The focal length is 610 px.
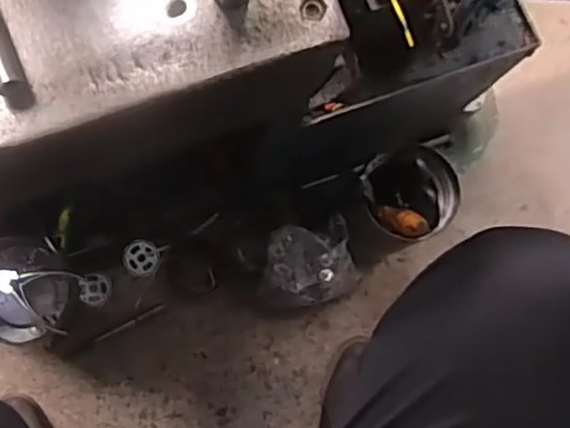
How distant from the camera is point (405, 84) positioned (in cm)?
74.3

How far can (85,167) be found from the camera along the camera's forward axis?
2.721ft

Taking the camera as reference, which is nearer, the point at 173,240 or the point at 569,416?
the point at 569,416

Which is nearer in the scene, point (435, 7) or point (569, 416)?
point (569, 416)

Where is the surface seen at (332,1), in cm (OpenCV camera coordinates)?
(3.0, -16.0, 50.6)

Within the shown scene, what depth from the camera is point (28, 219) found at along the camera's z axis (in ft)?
2.596

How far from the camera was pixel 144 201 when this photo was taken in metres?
0.858

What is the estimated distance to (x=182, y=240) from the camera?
0.867 meters

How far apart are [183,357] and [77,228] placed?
9.31 inches

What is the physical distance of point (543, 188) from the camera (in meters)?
1.023

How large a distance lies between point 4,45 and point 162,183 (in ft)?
1.462

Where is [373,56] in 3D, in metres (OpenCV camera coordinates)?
(0.084, -0.160, 0.692)

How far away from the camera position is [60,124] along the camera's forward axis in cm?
43.7

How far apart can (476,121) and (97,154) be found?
0.565 metres

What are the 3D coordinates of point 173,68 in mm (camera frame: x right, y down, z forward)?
(-87, -109, 469)

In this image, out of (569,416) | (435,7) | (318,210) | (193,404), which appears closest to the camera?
(569,416)

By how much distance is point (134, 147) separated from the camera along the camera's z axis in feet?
2.791

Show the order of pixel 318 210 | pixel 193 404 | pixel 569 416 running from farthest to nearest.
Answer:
1. pixel 318 210
2. pixel 193 404
3. pixel 569 416

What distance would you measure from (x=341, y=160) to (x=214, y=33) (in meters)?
0.445

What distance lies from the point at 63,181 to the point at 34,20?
0.399 meters

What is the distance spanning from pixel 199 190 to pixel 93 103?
431 mm

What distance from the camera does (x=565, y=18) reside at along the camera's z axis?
1082 mm

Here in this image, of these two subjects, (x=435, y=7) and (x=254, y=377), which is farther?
(x=254, y=377)
